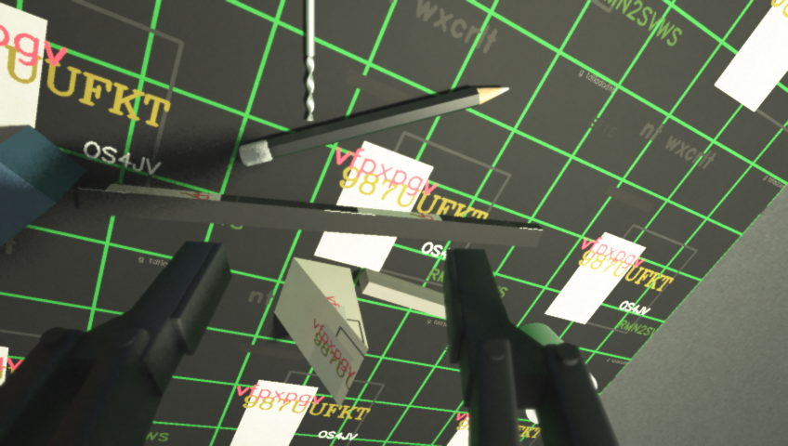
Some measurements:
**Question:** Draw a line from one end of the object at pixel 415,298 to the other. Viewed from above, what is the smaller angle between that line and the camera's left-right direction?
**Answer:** 30°.

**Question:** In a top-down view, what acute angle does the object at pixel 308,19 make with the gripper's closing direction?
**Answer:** 85°.

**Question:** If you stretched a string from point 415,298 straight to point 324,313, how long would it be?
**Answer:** 6.2 centimetres.

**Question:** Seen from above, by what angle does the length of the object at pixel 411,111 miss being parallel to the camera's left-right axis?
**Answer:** 11°.

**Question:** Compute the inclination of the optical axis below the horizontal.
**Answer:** 57°.

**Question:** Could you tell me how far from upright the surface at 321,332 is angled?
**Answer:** 28°.

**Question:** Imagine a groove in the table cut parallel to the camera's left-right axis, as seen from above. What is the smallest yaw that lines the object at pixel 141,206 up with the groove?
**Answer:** 13°.

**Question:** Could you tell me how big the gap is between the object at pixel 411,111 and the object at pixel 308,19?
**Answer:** 0.3 centimetres.

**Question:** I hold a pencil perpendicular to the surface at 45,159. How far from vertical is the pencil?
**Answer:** 90°.

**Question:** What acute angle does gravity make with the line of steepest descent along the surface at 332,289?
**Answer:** 0°.

